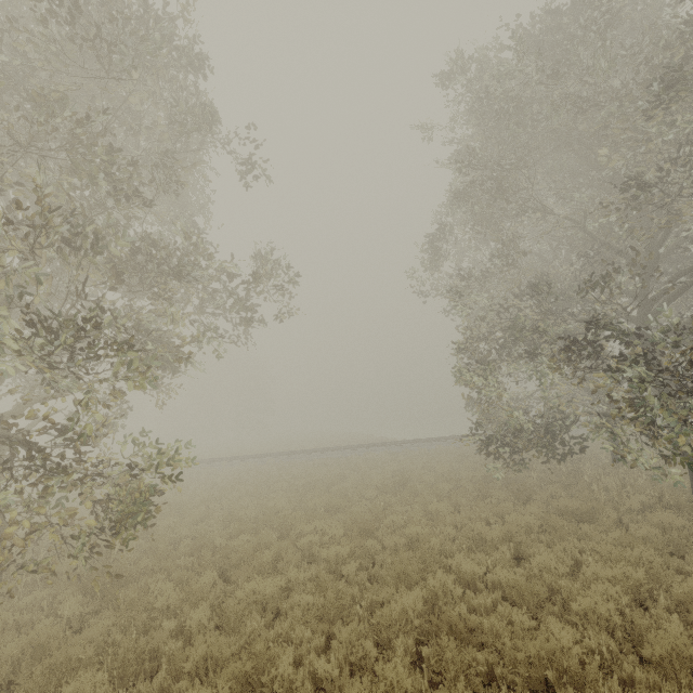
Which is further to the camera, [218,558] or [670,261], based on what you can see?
[670,261]

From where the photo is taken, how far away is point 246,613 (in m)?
5.97

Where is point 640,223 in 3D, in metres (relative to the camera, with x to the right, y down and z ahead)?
(9.14, -3.82, 10.77)

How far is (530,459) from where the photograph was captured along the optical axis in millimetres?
12344

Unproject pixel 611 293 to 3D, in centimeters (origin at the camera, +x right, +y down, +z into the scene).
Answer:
(638, -127, 835)

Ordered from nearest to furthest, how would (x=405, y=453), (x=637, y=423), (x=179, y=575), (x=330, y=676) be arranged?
(x=330, y=676)
(x=637, y=423)
(x=179, y=575)
(x=405, y=453)

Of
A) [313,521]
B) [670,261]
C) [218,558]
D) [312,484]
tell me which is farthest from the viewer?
[312,484]

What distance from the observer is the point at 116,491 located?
282 inches

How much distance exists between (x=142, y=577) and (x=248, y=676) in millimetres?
5009

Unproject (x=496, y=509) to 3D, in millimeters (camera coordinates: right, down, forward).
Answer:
(4494, 4883, 10383)

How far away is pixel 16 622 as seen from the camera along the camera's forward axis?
664 cm

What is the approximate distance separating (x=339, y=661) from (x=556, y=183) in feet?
52.0

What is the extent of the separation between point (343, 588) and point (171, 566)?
14.6 ft

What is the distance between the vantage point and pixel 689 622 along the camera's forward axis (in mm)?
5148

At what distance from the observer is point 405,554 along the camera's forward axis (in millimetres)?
7395

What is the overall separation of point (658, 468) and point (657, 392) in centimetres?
392

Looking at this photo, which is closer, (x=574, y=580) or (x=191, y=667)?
(x=191, y=667)

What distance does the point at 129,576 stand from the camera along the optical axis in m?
8.14

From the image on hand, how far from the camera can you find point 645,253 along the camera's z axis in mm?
10750

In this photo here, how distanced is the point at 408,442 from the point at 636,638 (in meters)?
23.8

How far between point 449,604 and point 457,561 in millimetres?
1112

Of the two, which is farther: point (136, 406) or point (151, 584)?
point (136, 406)

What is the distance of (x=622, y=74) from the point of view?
33.1 feet
